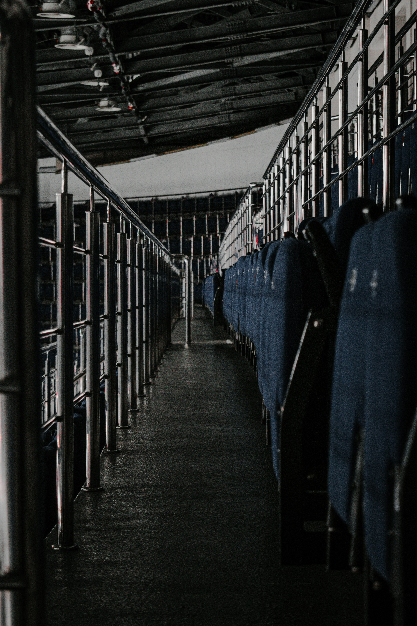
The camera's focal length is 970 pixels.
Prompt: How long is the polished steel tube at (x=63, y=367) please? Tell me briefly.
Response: Looks like 0.93 meters.

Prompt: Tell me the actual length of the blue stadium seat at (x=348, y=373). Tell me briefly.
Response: 0.47 meters.

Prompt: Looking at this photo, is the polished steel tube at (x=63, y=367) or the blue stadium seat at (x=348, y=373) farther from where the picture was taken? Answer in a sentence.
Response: I'd go with the polished steel tube.

